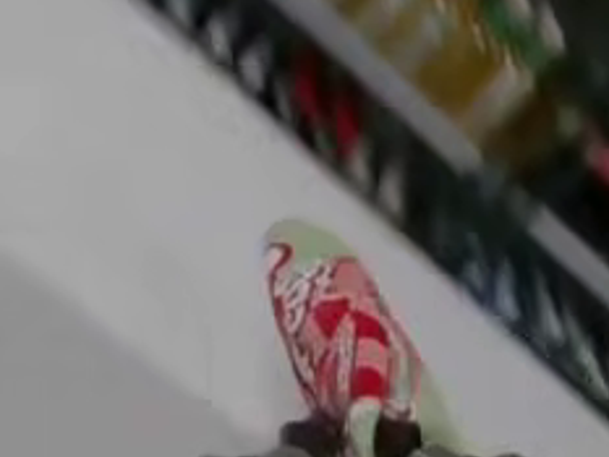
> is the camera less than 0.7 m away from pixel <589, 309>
No.
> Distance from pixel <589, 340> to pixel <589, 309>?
0.08 m.
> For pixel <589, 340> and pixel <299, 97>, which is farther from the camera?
Pixel <589, 340>.
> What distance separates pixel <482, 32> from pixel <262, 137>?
0.78 m.
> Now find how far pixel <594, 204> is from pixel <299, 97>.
0.48 m.
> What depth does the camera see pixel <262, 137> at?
0.54 m.
